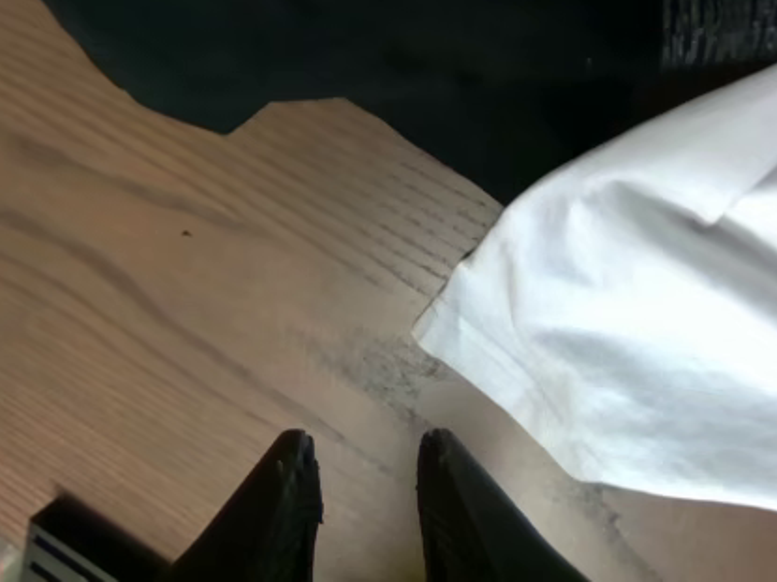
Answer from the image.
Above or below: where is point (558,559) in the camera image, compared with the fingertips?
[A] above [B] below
B
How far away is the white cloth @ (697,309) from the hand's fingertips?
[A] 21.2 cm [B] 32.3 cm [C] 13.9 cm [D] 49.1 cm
C
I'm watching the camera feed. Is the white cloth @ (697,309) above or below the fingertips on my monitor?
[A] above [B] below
A
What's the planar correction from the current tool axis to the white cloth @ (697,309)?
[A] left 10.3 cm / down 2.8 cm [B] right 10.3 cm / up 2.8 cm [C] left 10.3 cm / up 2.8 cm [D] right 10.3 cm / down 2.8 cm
D
